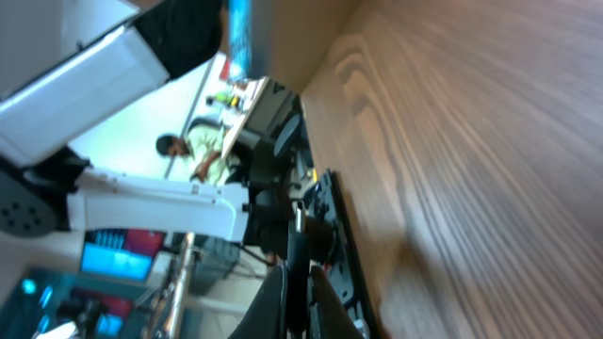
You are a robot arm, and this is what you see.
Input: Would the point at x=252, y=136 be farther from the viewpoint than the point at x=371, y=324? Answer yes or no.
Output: yes
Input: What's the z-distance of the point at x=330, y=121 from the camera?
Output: 0.648 meters
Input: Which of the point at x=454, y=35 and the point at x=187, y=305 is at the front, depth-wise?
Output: the point at x=454, y=35
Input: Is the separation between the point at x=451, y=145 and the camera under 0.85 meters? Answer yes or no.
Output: yes
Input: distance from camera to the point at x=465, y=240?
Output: 0.296 meters
